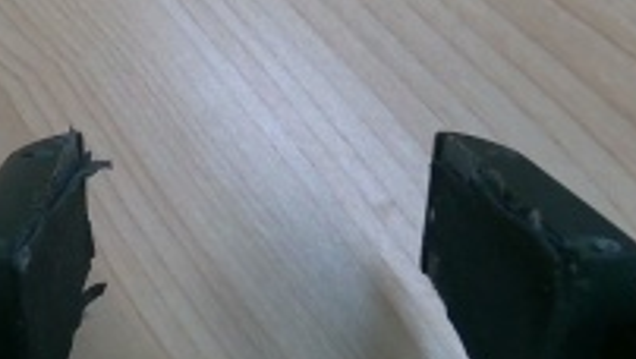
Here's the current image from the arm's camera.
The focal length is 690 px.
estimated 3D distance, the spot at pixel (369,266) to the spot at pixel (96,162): 59 millimetres
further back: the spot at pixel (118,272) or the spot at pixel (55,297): the spot at pixel (118,272)
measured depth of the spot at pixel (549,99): 150 millimetres
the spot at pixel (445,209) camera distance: 98 millimetres
